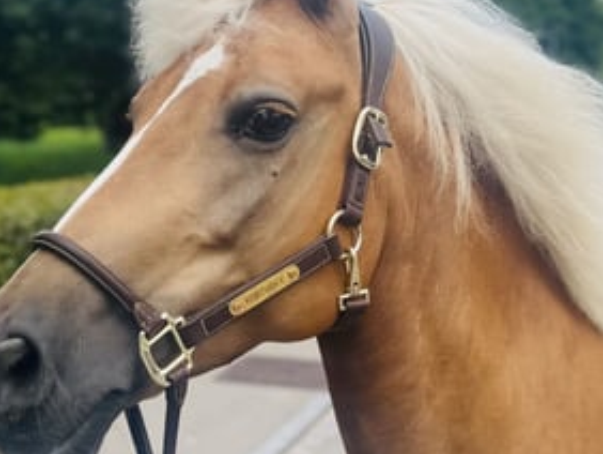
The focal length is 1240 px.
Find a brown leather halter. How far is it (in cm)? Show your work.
Pixel: (266, 285)
Endpoints: (129, 427), (390, 33)
Apparent span = sqrt((390 - 129)^2 + (427 - 33)^2) = 473 px
Actual span ≈ 46.0 cm
Distance from the camera = focal length * actual span / apparent span = 1240 * 46.0 / 473 = 120.6 cm
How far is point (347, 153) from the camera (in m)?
1.243
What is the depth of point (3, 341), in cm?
112.1
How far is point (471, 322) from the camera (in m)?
1.329
